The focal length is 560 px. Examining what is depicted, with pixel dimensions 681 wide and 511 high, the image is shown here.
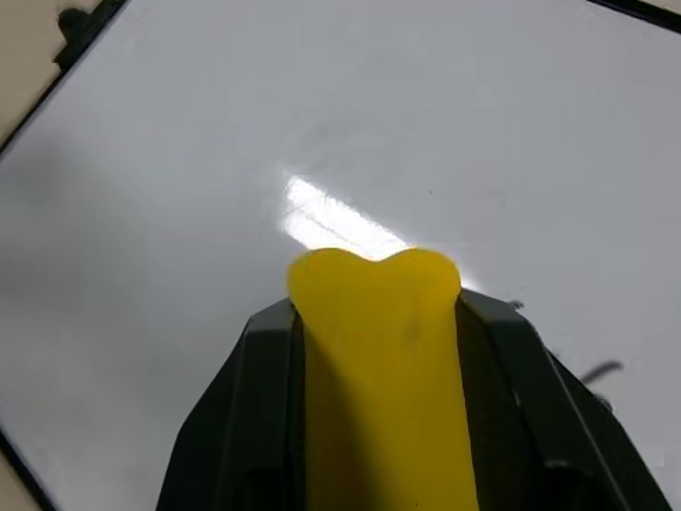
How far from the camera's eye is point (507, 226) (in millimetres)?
131

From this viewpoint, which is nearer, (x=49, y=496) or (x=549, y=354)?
(x=549, y=354)

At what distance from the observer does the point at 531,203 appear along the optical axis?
13.2 centimetres

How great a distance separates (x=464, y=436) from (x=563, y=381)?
0.068ft

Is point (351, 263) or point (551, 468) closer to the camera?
point (551, 468)

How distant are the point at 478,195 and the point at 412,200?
0.051 feet

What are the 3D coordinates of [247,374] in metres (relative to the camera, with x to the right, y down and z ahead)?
(-0.012, 0.016, 0.072)

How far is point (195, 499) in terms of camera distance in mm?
60

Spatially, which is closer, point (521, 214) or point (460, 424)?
point (460, 424)

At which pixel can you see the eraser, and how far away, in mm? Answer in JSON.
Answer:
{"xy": [377, 391], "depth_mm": 89}

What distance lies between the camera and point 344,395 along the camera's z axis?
8.9 cm

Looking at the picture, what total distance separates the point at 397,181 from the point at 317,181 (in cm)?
2.1

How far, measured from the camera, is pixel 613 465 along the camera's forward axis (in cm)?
6.2

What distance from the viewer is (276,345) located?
79mm

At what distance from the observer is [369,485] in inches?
3.31

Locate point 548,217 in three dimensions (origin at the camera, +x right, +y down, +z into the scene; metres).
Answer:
(0.048, -0.009, 0.130)

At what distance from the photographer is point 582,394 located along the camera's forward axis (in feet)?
0.234
